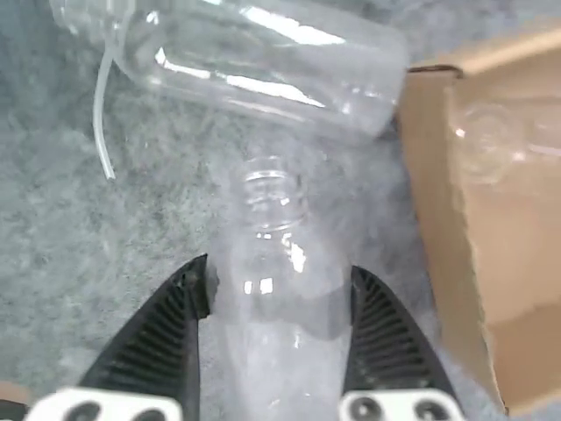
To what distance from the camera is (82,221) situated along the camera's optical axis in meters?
0.166

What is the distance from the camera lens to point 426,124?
15.6cm

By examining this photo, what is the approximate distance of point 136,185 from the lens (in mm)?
167

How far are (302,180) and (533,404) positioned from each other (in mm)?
145

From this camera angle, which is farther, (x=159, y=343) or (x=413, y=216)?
(x=413, y=216)

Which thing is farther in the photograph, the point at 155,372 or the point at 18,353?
the point at 18,353

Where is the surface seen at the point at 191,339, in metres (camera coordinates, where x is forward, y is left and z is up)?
(0.100, 0.025, -0.032)

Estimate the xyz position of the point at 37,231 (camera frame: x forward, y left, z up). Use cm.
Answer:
(16.3, 10.4, -0.8)

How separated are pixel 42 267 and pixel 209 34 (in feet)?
0.390

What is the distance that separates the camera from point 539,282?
0.742 ft

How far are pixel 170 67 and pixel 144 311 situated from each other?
0.325 ft

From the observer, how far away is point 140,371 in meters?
0.085

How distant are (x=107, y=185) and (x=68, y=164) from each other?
0.054 ft

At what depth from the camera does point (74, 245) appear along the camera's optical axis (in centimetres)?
16.8

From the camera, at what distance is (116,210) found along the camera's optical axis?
16.8cm

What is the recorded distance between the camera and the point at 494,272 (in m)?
0.221

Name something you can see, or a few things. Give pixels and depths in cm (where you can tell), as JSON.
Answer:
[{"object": "bare bottle", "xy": [276, 264]}, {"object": "box", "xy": [456, 202], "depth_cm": 15.1}, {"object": "fallen bottle", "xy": [264, 61], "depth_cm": 16.3}]

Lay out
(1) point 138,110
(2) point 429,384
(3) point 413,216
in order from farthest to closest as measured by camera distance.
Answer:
1. (3) point 413,216
2. (1) point 138,110
3. (2) point 429,384
